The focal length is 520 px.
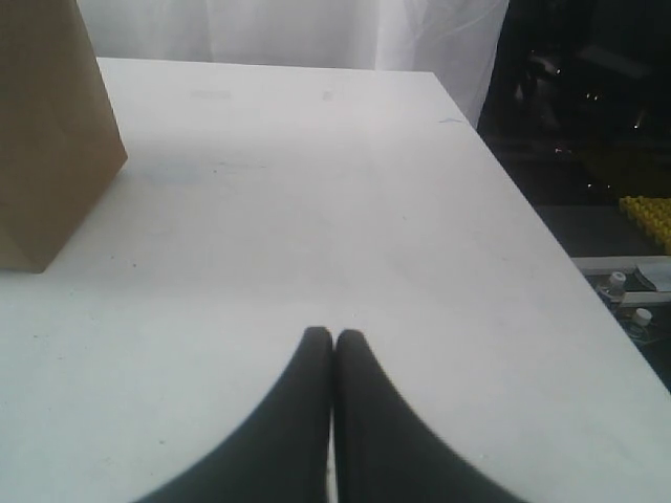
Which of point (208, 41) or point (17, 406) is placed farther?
point (208, 41)

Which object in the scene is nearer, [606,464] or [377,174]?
[606,464]

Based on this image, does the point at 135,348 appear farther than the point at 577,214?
No

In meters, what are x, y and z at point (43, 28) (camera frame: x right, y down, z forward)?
(-0.171, -0.119, 0.307)

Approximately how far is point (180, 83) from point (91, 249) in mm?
318

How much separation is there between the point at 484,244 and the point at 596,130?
2.048 m

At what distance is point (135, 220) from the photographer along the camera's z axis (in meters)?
0.409

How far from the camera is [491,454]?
0.273m

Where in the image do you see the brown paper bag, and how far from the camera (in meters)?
(47, 137), 0.319 meters

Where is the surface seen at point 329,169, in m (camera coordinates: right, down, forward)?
(-0.004, -0.059, 0.497)

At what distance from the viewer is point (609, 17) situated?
2267 millimetres

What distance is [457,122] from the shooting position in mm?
606

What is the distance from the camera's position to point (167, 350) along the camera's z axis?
31.1 cm

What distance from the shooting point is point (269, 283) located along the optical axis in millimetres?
364

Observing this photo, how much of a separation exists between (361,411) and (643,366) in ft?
1.039

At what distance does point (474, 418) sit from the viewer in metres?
0.289

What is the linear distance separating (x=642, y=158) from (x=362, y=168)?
1.900 m

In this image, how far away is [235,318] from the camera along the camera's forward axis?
1.101 feet
